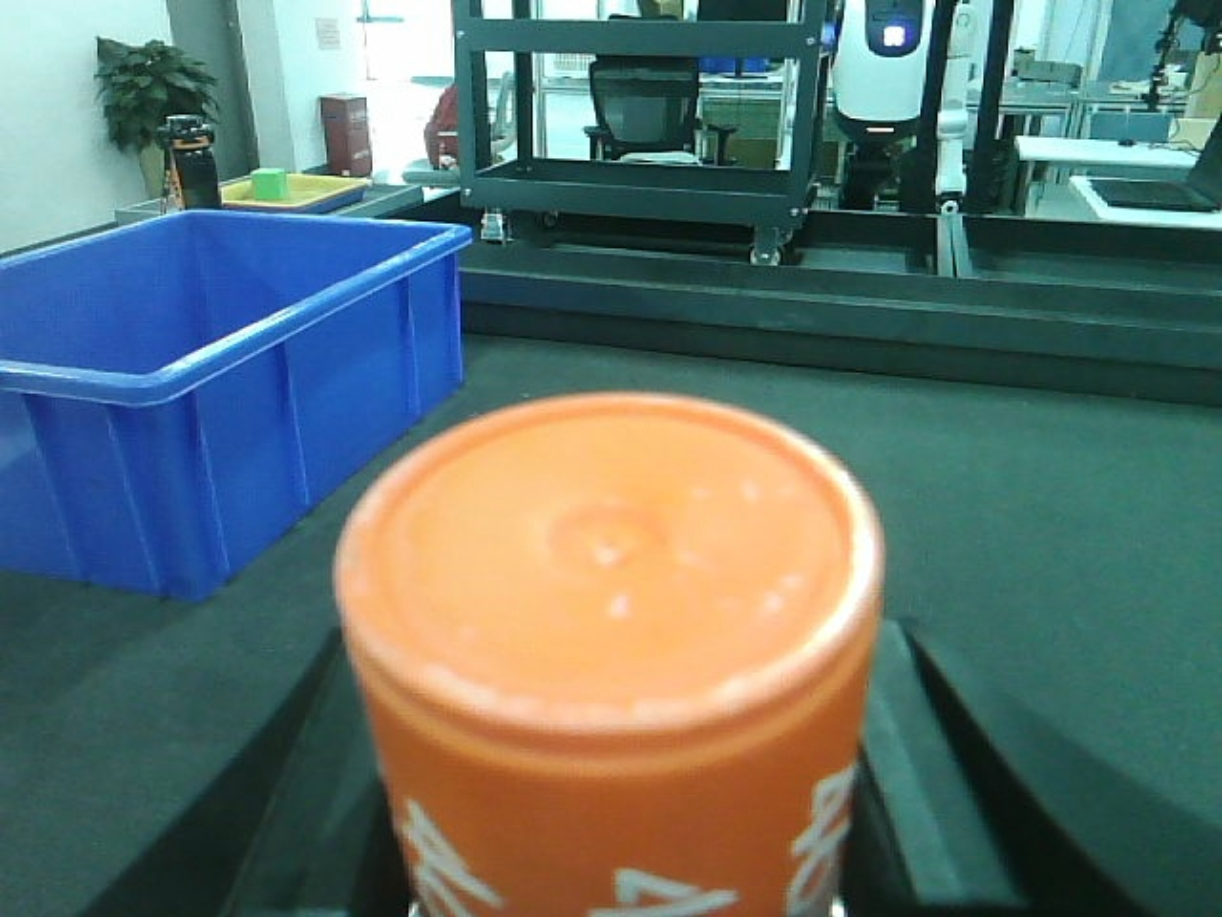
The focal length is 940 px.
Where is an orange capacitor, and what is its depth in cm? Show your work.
Pixel: (608, 629)
Edge pixels: (350, 654), (871, 654)
Size in the image = 871 − 350 = 521 px
Actual size ≈ 4.5 cm
Depth = focal length × actual size ÷ size in the image = 940 × 4.5 ÷ 521 = 8.1 cm
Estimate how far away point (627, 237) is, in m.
2.00
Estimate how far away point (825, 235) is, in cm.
196.2
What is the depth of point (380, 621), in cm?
8.2
